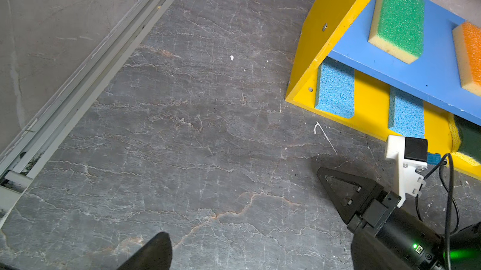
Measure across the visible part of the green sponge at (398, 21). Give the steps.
True size ≈ 7.4 cm
Endpoints: (373, 16), (423, 26)
Size in the image = √((423 - 373)² + (26 - 16)²) = 51 px
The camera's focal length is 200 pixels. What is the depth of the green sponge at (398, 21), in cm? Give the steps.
Distance from the camera = focal length × true size / size in the image = 200 × 7.4 / 51 = 29.0 cm
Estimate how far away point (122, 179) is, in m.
0.280
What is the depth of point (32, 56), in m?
0.282
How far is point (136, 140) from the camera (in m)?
0.299
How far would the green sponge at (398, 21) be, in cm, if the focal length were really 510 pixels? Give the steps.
Distance from the camera = focal length × true size / size in the image = 510 × 7.4 / 51 = 74.0 cm
